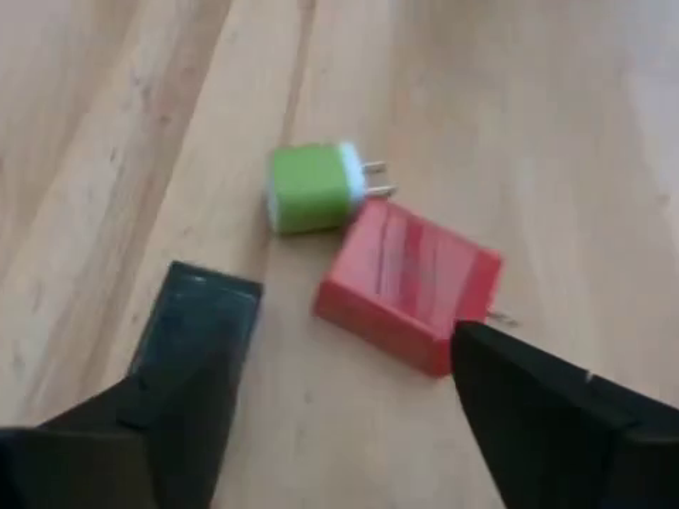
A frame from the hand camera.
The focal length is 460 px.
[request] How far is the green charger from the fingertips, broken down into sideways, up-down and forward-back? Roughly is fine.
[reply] left: 0 cm, up: 2 cm and forward: 7 cm
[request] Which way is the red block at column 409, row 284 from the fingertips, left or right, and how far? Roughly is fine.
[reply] right: 3 cm
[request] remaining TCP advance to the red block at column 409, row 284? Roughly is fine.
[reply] 5 cm
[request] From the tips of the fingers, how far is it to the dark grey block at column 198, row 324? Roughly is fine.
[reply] 6 cm
